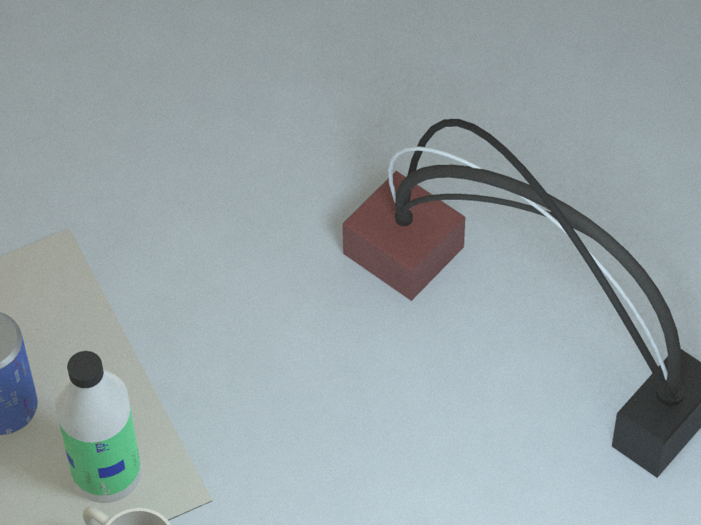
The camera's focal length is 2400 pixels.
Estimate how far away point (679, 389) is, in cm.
218.2
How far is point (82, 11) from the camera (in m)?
2.53
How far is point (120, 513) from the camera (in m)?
2.11
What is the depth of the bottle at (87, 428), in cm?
210.0
